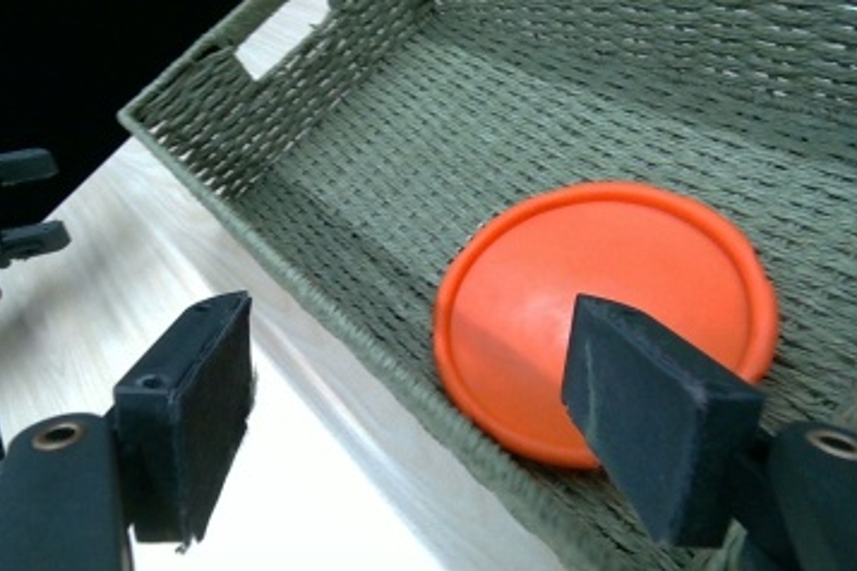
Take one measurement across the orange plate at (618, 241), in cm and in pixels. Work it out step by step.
Physical size ≈ 15.1 cm
Edges: (450, 392), (742, 236)
Apparent size = √((742 - 450)² + (392 - 236)²) = 331 px
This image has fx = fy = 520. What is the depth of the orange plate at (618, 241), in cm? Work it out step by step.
Distance from the camera = focal length · physical size / apparent size = 520 · 15.1 / 331 = 23.7 cm
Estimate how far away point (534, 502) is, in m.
0.138
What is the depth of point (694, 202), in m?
0.251
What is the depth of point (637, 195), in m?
0.265
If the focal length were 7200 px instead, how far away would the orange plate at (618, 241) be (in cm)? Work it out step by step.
Distance from the camera = focal length · physical size / apparent size = 7200 · 15.1 / 331 = 328.5 cm
